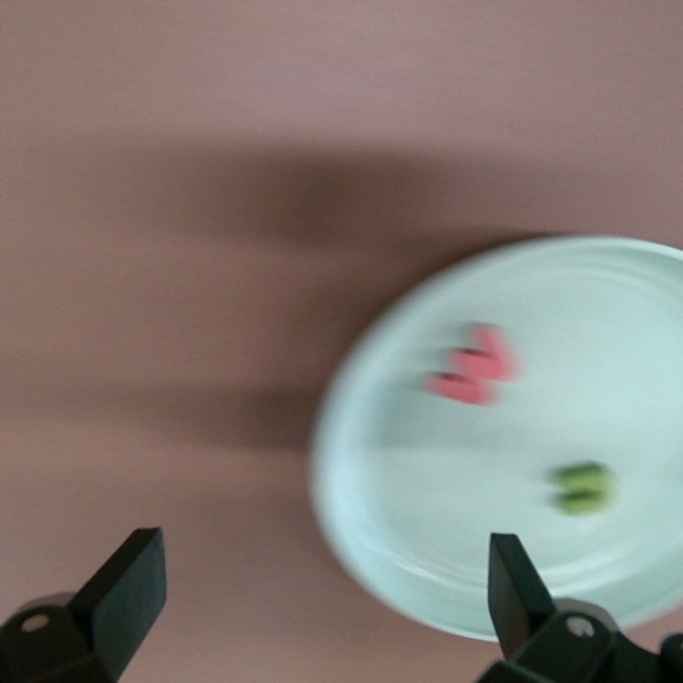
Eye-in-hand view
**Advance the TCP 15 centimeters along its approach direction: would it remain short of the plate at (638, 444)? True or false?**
false

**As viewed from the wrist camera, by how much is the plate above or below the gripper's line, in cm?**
up by 0.4 centimeters

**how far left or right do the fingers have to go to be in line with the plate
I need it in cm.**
right by 13.4 centimeters

